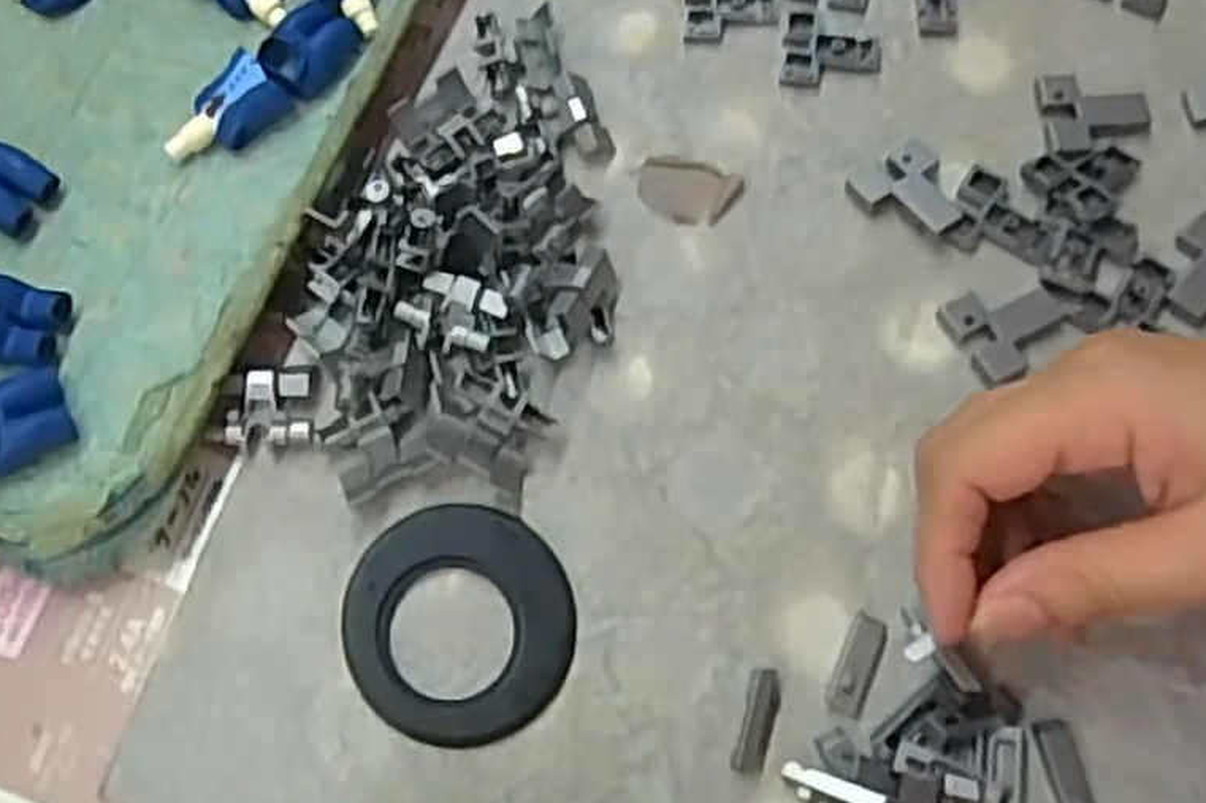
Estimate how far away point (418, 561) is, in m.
0.308
